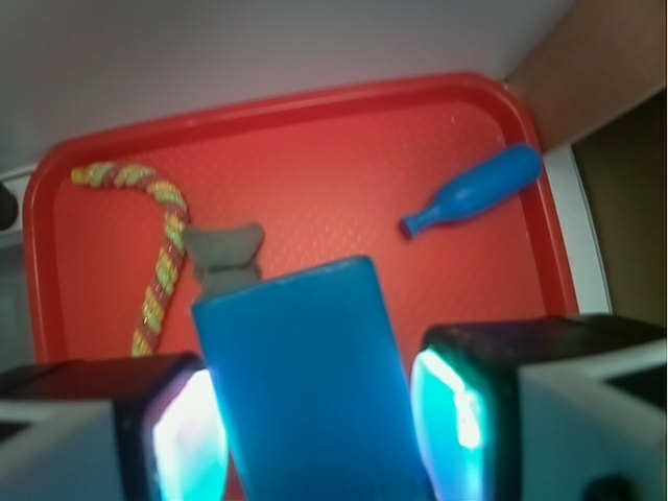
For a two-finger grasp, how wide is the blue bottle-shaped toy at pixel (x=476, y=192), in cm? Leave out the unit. 3.3
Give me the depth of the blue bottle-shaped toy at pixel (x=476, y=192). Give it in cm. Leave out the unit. 25.0
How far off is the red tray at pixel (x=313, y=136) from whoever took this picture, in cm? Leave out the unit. 28.0
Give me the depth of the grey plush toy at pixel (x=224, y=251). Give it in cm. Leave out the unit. 24.3
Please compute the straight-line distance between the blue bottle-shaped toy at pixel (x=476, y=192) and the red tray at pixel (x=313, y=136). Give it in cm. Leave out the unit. 13.4
